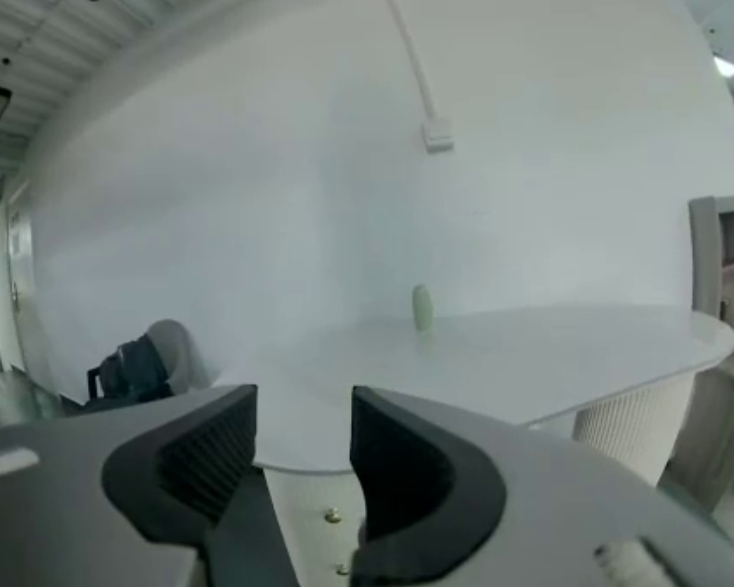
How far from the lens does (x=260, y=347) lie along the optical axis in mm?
935

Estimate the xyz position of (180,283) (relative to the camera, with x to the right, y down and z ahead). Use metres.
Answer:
(-0.782, -0.027, 0.918)

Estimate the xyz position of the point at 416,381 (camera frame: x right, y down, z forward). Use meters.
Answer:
(0.095, 0.165, 0.490)

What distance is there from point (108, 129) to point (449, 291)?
1.89 meters

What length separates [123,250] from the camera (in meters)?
0.92

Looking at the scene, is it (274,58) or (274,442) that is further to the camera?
(274,58)

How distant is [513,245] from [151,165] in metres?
1.51

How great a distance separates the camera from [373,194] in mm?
807

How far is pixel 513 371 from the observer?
1.565 ft

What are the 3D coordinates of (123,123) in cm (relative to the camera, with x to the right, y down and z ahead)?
(-123.7, -87.9, 79.4)

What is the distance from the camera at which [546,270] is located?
0.81 m

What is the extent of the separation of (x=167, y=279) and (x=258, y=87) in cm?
91.3

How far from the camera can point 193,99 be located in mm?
764

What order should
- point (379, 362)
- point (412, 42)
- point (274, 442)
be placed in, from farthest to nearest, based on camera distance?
1. point (412, 42)
2. point (379, 362)
3. point (274, 442)

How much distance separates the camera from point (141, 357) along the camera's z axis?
2.846 ft

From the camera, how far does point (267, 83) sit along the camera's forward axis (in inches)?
29.35

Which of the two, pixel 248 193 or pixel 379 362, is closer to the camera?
pixel 379 362

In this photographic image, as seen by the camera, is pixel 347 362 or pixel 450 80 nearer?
pixel 347 362

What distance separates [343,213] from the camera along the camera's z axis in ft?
2.71

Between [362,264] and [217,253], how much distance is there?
565 mm

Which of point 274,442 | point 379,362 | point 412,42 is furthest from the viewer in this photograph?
point 412,42

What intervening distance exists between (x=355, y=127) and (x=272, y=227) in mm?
455

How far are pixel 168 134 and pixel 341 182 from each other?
0.86 m
